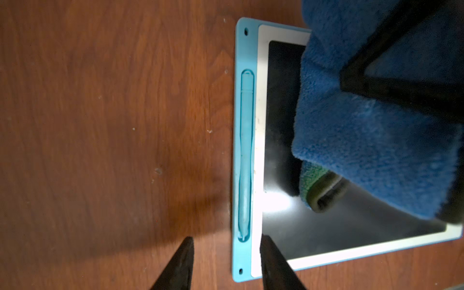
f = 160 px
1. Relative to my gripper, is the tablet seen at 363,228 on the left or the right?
Right.
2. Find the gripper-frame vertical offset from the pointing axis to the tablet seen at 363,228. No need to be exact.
Down by 5 cm.
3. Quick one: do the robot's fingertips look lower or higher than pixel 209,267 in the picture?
Higher.
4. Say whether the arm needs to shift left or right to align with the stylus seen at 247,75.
Right.
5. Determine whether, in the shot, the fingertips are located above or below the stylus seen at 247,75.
Below.
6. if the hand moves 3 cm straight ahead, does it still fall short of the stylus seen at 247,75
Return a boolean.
True
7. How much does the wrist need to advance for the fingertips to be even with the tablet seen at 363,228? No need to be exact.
5 cm.
